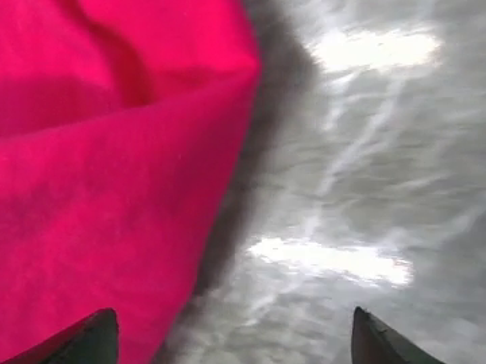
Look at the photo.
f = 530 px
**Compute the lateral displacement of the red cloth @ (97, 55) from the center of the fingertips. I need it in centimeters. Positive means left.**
5.3

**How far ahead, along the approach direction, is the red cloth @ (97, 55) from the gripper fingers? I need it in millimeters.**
101

